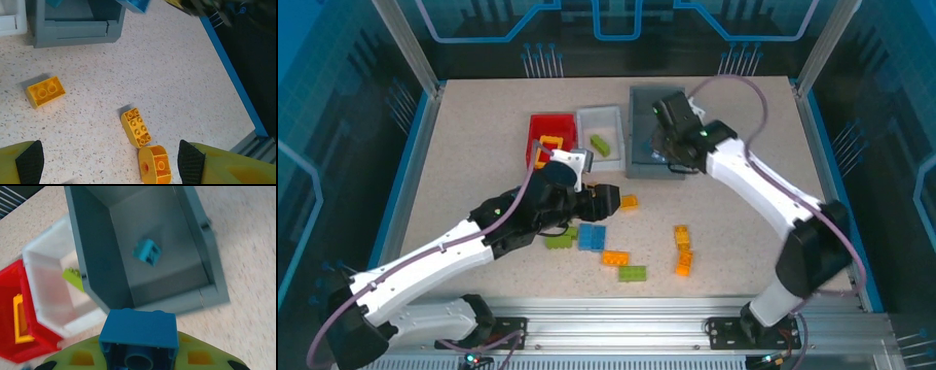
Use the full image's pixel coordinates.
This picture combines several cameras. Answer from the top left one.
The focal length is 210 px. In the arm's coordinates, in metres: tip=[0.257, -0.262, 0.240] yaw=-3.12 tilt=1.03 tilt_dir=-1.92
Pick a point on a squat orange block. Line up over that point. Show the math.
Squat orange block: at (45, 91)
Spot straight below the gripper: (20, 168)
Error right in the picture ≈ 0.012 m
Error up in the picture ≈ 0.103 m
Picture right, in the arm's axes = (cos(yaw), sin(yaw)) = (cos(-3.12), sin(-3.12)) = (-1.000, -0.022)
Picture up, in the arm's axes = (-sin(yaw), cos(yaw)) = (0.022, -1.000)
Move = error right × picture right + error up × picture up = 0.012 × (-1.000, -0.022) + 0.103 × (0.022, -1.000) = (-0.010, -0.103) m
Target = tip + move = (0.257, -0.262) + (-0.010, -0.103) = (0.247, -0.365) m
Distance to move = √((-0.010)² + (-0.103)²) = 0.103 m
Lined up before the move (within 0.02 m)? 0.103 ≥ 0.02, so no
